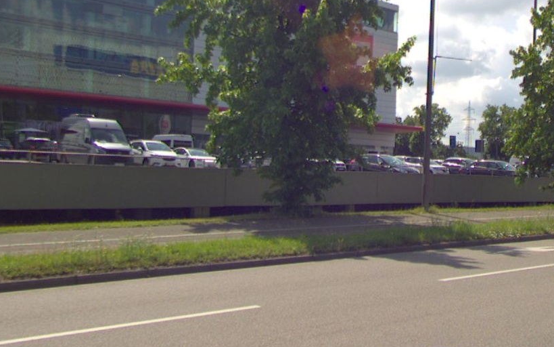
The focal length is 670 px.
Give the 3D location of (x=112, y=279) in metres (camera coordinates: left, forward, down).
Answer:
(2.26, 9.62, 1.41)

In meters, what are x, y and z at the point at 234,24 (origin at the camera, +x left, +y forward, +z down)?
(1.12, 18.44, -3.91)

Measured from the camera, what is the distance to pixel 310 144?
1858 cm

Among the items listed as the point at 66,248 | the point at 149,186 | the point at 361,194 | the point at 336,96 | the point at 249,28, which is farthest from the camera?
the point at 361,194

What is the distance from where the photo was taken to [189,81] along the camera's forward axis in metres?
19.7

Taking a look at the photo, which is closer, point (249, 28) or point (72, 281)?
point (72, 281)

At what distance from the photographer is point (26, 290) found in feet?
28.8

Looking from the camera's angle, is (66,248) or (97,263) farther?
(66,248)

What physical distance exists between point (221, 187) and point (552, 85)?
14412mm

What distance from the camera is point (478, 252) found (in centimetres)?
1251

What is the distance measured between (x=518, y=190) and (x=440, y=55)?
15422 mm

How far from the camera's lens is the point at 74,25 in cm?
7385

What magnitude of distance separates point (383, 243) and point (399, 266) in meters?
2.19

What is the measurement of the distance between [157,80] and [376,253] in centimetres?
1000

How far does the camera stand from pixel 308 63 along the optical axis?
53.0 feet

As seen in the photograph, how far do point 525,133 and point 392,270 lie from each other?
20.9m

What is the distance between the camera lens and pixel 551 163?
28061mm

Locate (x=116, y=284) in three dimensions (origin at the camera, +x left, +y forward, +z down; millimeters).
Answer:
(2101, 9152, 1411)

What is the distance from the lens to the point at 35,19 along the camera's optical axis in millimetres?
71491

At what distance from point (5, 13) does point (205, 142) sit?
57707 mm

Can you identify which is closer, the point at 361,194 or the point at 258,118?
the point at 258,118

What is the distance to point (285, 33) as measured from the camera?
57.6ft

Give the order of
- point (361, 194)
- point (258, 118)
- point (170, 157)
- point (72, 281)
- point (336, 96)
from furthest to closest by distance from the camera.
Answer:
1. point (170, 157)
2. point (361, 194)
3. point (336, 96)
4. point (258, 118)
5. point (72, 281)
